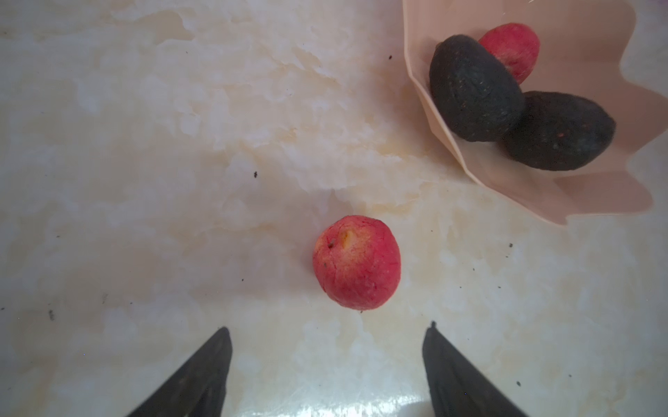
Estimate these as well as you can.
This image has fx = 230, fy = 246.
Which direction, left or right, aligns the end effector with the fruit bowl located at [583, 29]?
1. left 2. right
2
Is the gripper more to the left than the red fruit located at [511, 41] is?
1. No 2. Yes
2
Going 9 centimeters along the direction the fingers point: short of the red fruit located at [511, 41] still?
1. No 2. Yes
2
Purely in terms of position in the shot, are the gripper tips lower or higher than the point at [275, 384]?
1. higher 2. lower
1
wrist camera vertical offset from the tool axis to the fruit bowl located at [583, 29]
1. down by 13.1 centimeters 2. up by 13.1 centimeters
2
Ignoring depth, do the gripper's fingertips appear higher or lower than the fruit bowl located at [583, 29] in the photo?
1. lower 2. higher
1
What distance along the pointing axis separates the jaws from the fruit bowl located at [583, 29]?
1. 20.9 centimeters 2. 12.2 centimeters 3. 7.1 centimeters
1
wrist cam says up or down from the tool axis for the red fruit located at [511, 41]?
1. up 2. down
1
